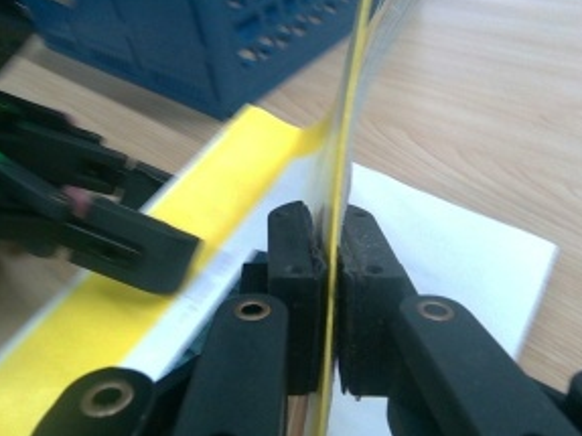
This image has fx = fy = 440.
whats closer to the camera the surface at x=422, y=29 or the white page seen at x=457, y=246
white page seen at x=457, y=246
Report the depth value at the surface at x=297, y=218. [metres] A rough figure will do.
0.10
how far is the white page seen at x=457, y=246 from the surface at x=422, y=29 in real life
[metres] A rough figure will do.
0.22
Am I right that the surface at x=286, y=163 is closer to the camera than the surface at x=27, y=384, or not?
No.
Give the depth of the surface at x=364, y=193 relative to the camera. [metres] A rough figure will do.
0.22
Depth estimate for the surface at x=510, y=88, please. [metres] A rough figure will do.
0.27
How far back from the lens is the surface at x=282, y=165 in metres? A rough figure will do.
0.20
